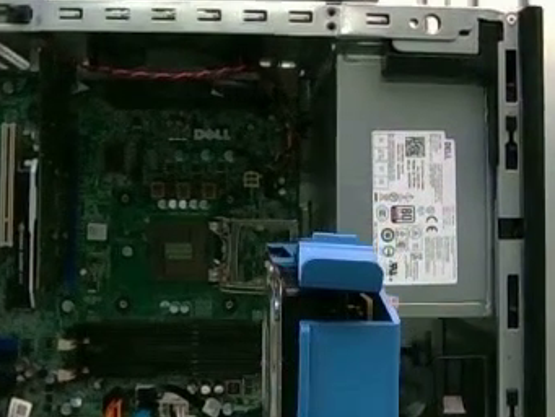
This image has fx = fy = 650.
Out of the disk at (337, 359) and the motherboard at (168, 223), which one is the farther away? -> the motherboard
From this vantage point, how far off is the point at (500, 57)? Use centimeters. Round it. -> approximately 32 centimeters
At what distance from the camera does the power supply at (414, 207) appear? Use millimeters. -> approximately 324 millimeters
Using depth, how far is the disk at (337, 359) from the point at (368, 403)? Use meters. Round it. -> approximately 0.01 meters
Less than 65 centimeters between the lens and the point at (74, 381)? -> yep
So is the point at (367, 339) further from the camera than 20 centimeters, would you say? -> nope
